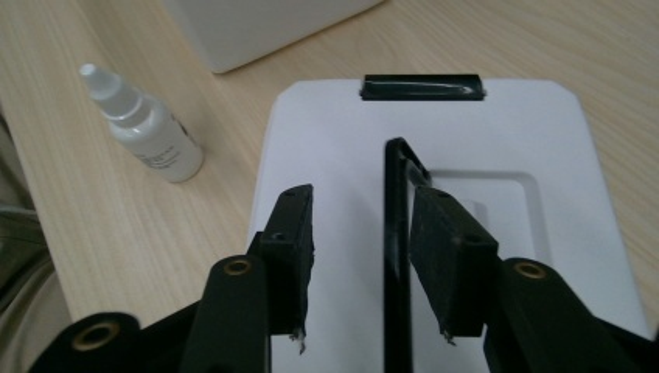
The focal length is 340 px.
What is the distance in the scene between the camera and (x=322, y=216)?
174 mm

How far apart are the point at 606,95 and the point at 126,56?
34.4 centimetres

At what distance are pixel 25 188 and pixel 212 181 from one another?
268 millimetres

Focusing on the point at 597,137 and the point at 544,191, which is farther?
the point at 597,137

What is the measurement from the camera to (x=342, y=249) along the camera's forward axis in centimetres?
16.7

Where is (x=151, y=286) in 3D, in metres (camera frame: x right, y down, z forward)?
(-0.101, 0.057, 0.191)

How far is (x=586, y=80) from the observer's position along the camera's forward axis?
0.723 feet

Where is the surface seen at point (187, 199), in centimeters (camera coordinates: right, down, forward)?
(-8.9, 0.8, 21.1)

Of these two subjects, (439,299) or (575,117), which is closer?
(439,299)

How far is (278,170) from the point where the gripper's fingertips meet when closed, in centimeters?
8.2

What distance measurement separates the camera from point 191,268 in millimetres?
194

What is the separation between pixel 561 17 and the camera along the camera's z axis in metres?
0.24

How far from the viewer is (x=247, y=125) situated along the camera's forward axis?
229 millimetres

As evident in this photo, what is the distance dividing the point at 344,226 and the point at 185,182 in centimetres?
11.2

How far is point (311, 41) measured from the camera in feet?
0.83

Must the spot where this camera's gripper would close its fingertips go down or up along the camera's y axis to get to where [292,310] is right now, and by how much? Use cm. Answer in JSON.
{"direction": "down", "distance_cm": 2.1}

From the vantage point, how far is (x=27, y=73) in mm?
264

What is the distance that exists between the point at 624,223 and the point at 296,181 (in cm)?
18.0

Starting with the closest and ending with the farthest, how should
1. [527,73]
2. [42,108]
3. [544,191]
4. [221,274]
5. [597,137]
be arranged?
[221,274] < [544,191] < [597,137] < [527,73] < [42,108]

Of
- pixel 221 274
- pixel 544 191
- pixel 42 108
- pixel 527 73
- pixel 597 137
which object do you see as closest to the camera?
pixel 221 274

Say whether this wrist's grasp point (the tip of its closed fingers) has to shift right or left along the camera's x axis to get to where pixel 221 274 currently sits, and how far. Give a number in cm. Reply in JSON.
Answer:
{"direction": "left", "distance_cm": 3.0}

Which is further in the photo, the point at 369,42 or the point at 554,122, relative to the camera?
the point at 369,42

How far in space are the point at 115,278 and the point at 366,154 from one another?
0.528ft

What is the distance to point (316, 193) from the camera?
0.18 metres

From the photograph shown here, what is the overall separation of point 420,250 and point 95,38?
31.5cm

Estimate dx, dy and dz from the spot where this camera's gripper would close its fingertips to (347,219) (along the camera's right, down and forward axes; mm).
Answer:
(0, 10, 60)

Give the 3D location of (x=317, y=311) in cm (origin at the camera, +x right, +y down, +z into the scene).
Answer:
(-0.5, 5.9, 15.8)
